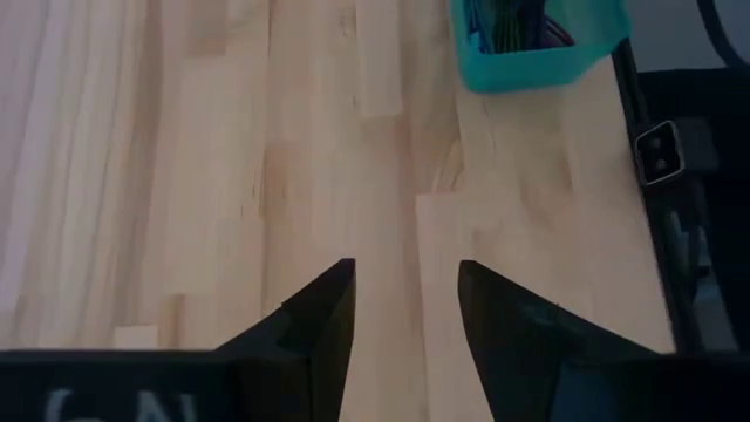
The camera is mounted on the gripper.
Relative to where the gripper currently aims, the tray at (529, 65) lies 115 millimeters right and 65 millimeters up.
The forward distance from the fingertips along the gripper's axis to the tray at (529, 65) is 243 millimeters.
